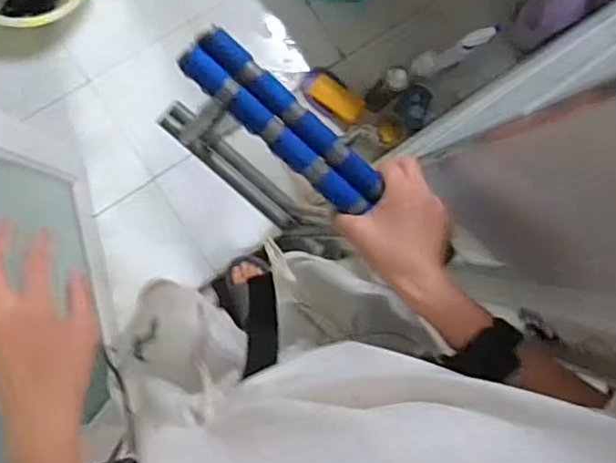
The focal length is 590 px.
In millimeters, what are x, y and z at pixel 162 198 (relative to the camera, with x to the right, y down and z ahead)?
(-372, -87, 1512)

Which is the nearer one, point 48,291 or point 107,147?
point 48,291

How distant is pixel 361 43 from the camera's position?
5.102 feet

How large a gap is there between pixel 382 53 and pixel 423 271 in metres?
1.181

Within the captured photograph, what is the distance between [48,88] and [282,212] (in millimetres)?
916

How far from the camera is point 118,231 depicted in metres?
1.505

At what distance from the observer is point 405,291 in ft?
1.574

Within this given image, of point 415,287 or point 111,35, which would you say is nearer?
point 415,287

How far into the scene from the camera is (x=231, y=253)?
1.564 meters

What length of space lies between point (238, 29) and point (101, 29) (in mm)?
344

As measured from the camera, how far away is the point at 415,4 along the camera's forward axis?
1.435 meters

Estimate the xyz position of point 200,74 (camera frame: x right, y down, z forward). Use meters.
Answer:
(-0.088, -0.129, 0.478)

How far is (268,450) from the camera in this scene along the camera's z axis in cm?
35.7

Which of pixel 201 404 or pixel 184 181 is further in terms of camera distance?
pixel 184 181

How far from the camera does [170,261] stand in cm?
152.6

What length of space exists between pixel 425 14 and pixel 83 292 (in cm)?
123.2

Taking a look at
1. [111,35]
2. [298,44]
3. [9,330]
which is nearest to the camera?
[9,330]

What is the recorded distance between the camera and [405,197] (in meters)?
0.504

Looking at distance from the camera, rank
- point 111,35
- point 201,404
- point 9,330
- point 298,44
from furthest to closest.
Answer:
1. point 298,44
2. point 111,35
3. point 201,404
4. point 9,330

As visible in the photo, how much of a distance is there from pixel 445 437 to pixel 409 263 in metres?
0.201

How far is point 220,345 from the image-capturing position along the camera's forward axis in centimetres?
77.6

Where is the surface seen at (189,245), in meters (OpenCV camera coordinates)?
(-0.305, 0.034, 1.537)

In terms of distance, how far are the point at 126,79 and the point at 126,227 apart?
1.235 feet
